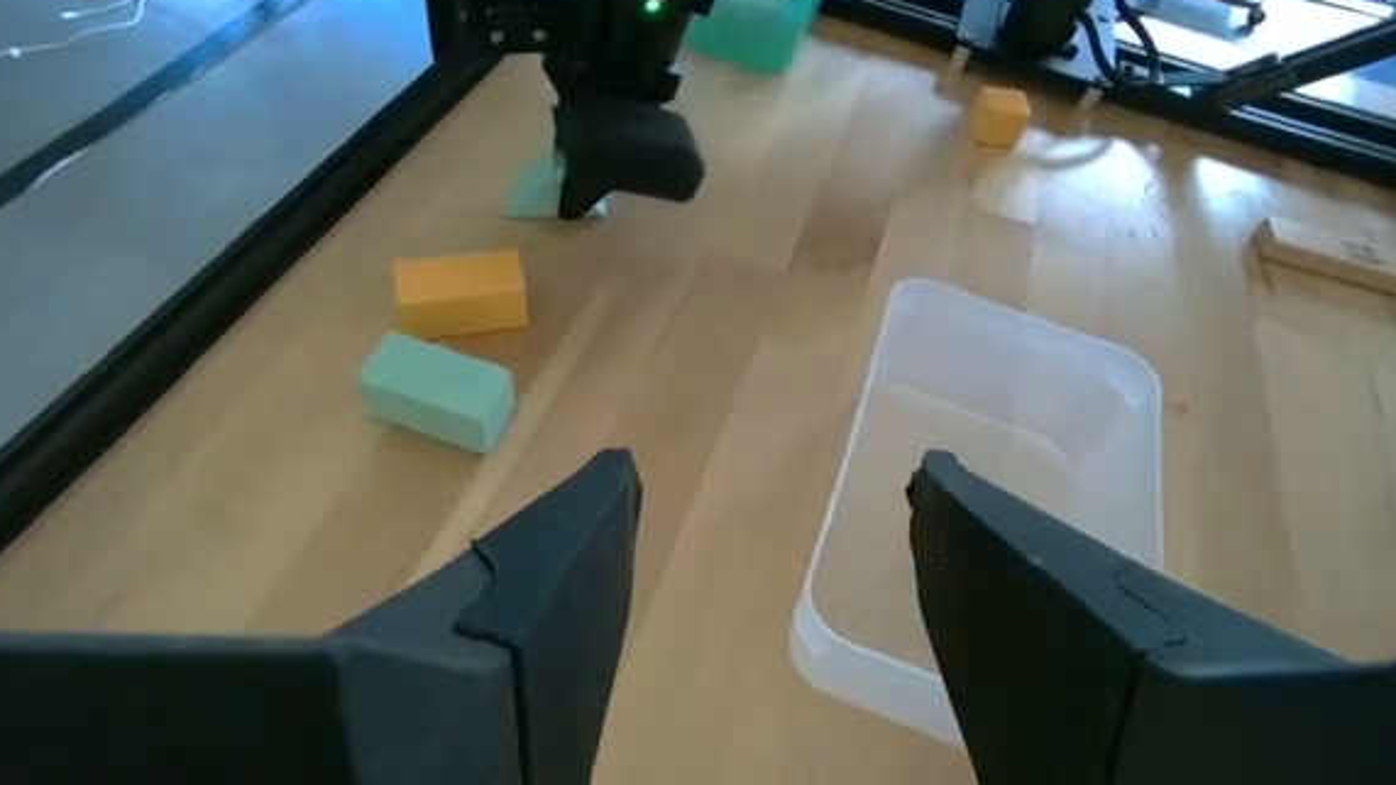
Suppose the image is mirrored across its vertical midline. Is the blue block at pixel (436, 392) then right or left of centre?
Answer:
Right
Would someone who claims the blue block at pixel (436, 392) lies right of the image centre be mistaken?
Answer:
Yes
